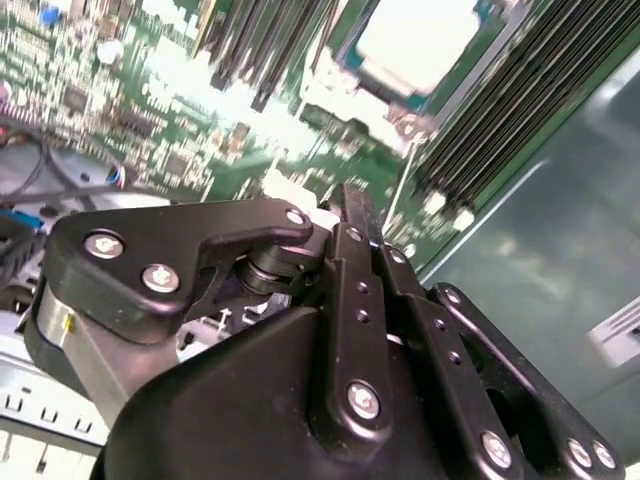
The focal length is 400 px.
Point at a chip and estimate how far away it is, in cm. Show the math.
Location: (74, 99)
Edge pixels: (63, 95), (87, 103)
Size in pixels = √((87 - 63)² + (103 - 95)²) = 25 px
True size ≈ 1.3 cm
Distance from the camera = focal length · true size / size in pixels = 400 · 1.3 / 25 = 20.8 cm
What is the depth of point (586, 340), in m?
0.144
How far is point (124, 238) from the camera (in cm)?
7.7
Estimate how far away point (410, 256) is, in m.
0.252
